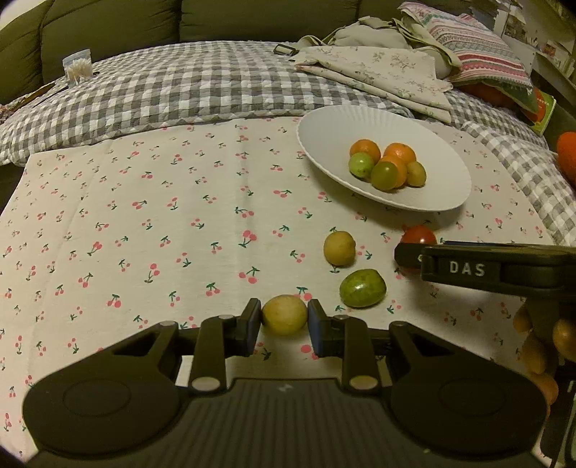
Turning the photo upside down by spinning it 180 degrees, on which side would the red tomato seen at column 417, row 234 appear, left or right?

left

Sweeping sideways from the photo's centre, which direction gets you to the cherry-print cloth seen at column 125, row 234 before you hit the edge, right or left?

left

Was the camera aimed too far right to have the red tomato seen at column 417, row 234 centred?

no

